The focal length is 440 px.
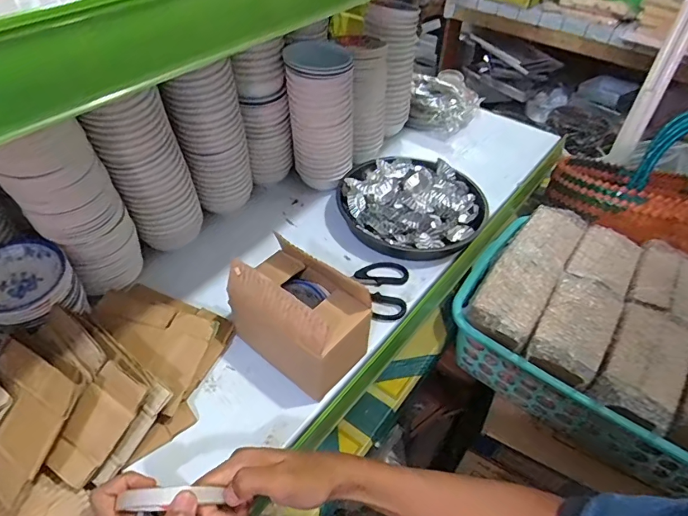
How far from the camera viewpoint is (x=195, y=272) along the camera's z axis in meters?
0.587

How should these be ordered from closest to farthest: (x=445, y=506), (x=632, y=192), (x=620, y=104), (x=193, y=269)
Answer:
(x=445, y=506) < (x=193, y=269) < (x=632, y=192) < (x=620, y=104)

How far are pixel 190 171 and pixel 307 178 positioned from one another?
186 millimetres

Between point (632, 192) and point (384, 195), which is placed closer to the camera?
point (384, 195)

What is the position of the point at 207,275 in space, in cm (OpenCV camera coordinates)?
(-18.3, 2.3, 58.7)

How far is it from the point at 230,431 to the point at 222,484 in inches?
4.11

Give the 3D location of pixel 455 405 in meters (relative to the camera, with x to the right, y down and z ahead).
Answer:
(0.237, 0.315, 0.943)

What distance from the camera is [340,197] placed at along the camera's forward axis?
649mm

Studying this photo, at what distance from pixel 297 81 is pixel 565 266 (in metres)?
0.463

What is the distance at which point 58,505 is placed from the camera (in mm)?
354

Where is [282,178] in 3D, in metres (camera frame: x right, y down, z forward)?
(-0.097, -0.125, 0.698)

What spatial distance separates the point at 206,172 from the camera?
1.925ft

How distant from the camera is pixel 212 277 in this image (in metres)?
0.585

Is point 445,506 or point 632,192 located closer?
point 445,506

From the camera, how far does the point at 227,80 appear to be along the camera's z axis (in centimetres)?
53.6

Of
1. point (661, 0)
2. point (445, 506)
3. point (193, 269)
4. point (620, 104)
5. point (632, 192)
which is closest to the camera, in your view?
point (445, 506)

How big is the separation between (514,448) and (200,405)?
467mm

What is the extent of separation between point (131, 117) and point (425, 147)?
1.813 ft

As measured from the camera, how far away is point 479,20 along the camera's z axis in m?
2.165

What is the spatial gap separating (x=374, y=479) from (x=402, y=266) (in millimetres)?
287

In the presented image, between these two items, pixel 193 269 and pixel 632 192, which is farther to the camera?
pixel 632 192

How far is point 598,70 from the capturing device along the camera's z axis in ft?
6.872

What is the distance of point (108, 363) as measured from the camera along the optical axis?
373 millimetres
